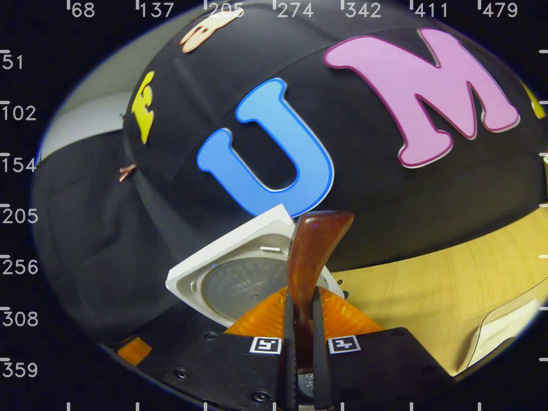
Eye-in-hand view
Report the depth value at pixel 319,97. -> 0.244 meters
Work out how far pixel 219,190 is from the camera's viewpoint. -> 0.463 meters
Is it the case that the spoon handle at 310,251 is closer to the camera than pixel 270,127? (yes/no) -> yes
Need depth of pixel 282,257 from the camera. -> 0.193 meters
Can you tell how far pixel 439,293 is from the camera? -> 0.233 meters
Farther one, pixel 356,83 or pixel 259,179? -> pixel 259,179
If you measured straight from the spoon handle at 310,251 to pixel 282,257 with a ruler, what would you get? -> 0.104 meters
